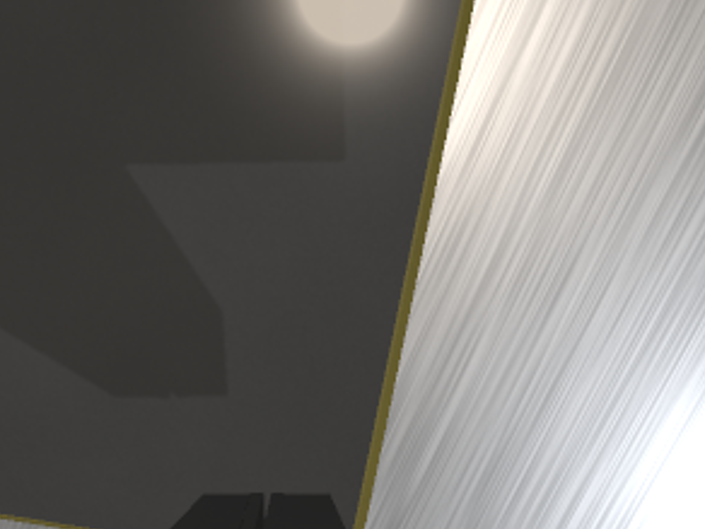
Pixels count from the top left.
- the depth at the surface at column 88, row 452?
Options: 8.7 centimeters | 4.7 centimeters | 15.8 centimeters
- 15.8 centimeters
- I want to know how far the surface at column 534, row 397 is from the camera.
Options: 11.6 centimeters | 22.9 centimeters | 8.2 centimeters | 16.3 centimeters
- 16.3 centimeters
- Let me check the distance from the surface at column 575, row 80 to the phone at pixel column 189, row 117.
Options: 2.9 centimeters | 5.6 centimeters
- 5.6 centimeters
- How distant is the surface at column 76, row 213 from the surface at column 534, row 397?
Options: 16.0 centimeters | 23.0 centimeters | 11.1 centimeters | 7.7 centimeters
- 7.7 centimeters
